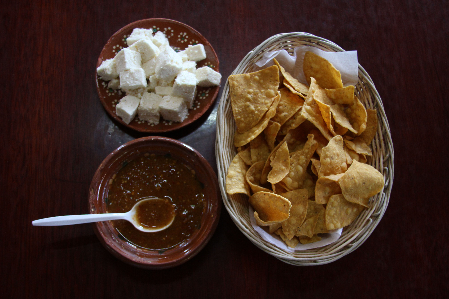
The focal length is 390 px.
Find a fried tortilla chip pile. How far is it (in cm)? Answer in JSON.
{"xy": [301, 150], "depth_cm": 41.2}
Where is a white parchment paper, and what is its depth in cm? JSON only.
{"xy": [297, 60], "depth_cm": 44.7}
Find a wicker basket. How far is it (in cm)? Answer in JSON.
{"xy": [377, 159], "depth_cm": 43.3}
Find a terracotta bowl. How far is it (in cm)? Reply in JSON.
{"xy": [143, 253], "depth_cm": 42.7}
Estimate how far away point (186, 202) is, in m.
0.436
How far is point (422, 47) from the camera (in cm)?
50.0
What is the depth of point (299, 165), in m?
0.411
